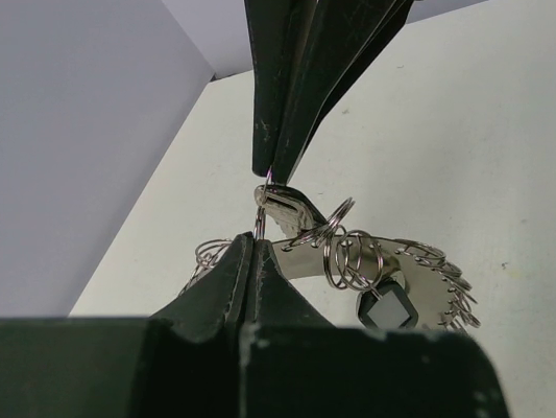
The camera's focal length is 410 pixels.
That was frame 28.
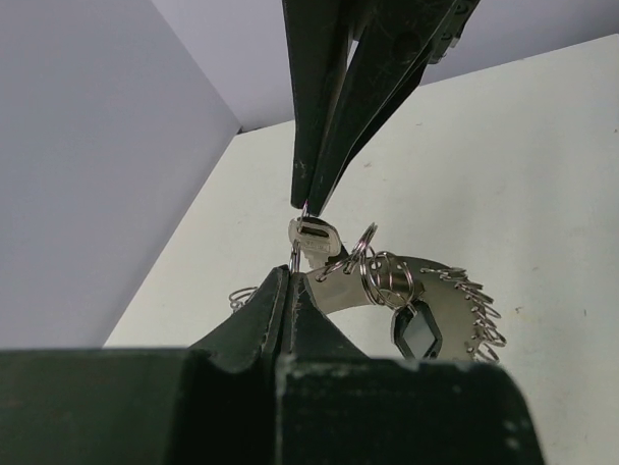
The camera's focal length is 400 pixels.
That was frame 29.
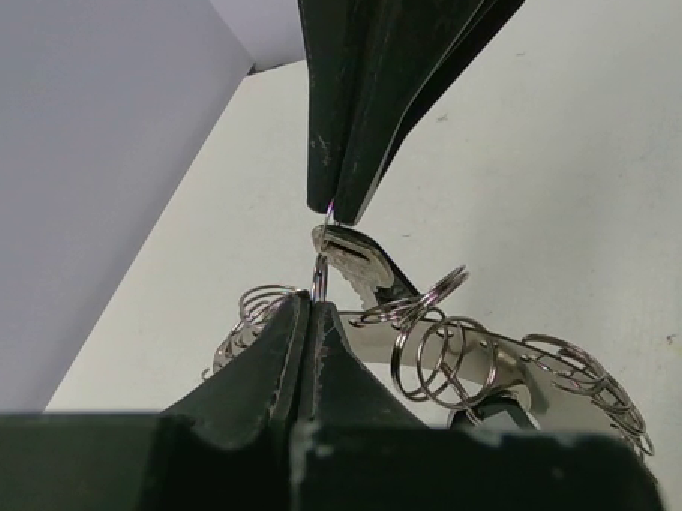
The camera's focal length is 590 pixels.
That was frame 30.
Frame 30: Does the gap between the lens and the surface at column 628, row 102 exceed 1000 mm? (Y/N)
N
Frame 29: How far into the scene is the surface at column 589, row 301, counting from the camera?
Around 336 mm.
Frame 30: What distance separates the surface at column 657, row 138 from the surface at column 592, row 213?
About 77 mm.
